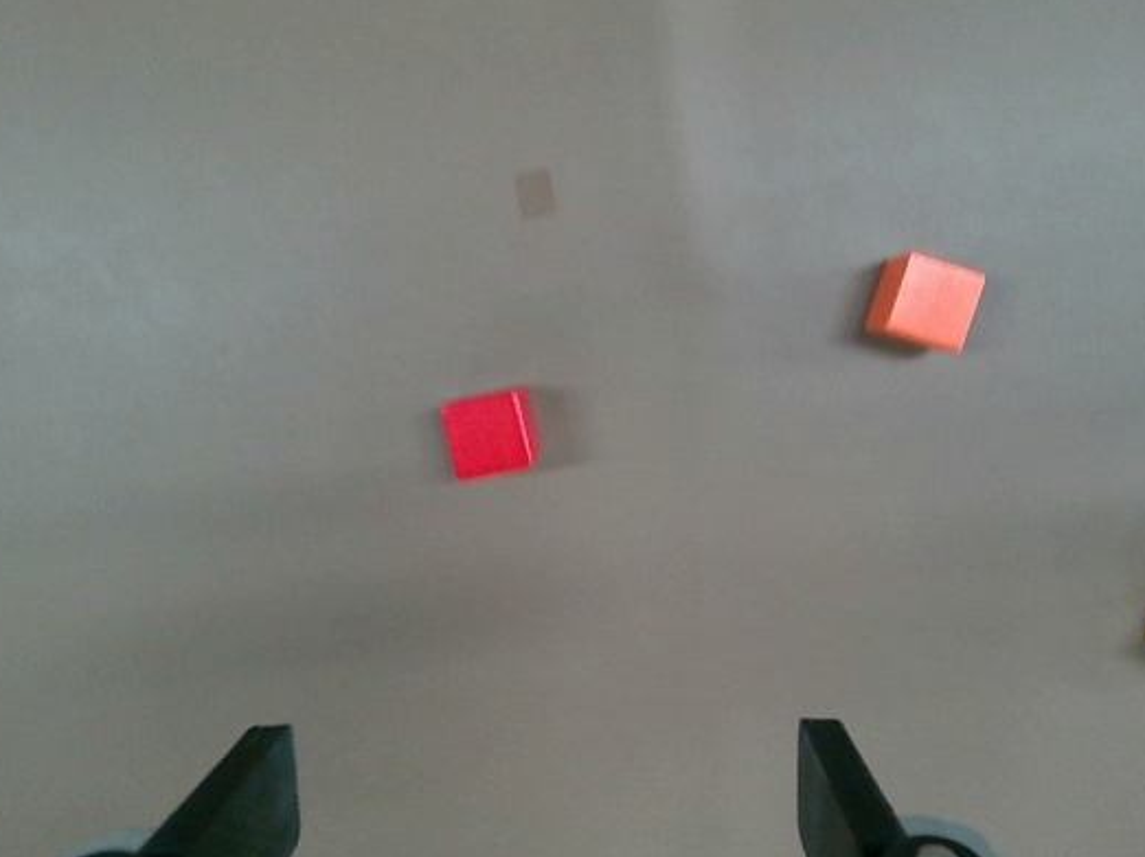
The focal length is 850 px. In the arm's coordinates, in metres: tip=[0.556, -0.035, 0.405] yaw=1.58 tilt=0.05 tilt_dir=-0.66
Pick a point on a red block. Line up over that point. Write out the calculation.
Red block: at (494, 439)
Spot straight below the gripper: (609, 432)
Gap right in the picture ~ -0.070 m
Gap up in the picture ~ 0.003 m
Picture right, in the arm's axes = (cos(yaw), sin(yaw)) = (cos(1.58), sin(1.58)) = (-0.009, 1.000)
Picture up, in the arm's axes = (-sin(yaw), cos(yaw)) = (-1.000, -0.009)
Move = gap right * picture right + gap up * picture up = -0.070 * (-0.009, 1.000) + 0.003 * (-1.000, -0.009) = (-0.002, -0.070) m
Target = tip + move = (0.556, -0.035) + (-0.002, -0.070) = (0.554, -0.105) m
Distance to move = sqrt((-0.002)**2 + (-0.070)**2) = 0.070 m
Lined up to begin with (within 0.02 m)? 0.070 >= 0.02, so no
